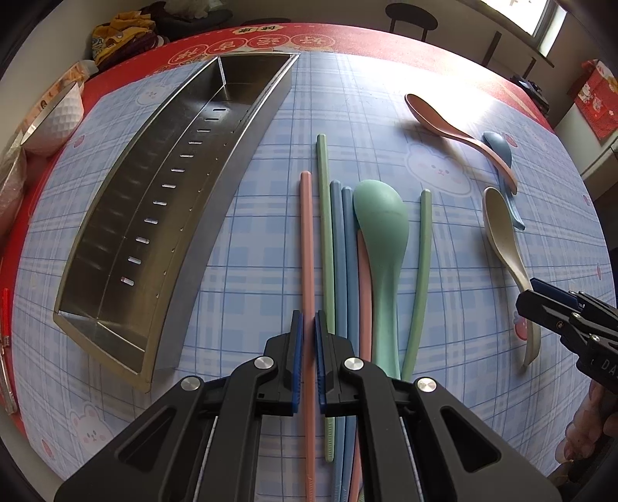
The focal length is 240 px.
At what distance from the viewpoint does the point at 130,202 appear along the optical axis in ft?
0.468

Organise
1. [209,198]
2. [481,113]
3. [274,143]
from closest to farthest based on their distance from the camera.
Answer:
1. [209,198]
2. [274,143]
3. [481,113]

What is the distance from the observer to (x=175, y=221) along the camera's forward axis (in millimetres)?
148

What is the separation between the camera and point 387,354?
0.120 meters

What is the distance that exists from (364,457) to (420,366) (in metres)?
0.095

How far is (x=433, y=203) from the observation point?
6.29 inches

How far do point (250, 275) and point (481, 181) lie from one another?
21.7 cm

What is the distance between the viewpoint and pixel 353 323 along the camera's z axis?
0.127 metres

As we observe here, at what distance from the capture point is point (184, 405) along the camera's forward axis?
5.5cm

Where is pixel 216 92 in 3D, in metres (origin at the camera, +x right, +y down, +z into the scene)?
(-0.099, -0.182, 0.202)

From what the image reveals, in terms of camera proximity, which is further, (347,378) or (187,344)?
(187,344)

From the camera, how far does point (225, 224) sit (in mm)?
149

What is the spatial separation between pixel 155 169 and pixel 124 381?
0.545 feet

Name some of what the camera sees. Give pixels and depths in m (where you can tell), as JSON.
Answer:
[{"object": "long steel tray", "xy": [231, 185], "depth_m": 0.142}, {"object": "chair", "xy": [411, 17]}, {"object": "pink chopstick", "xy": [306, 239], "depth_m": 0.143}, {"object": "green spoon", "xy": [381, 231], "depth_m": 0.132}, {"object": "white bowl", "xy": [58, 119]}]

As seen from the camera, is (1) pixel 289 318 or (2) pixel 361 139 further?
(2) pixel 361 139

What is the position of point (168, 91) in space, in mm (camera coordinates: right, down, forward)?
(-178, -213, 212)

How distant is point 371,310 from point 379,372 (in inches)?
2.29

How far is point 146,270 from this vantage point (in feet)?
0.445
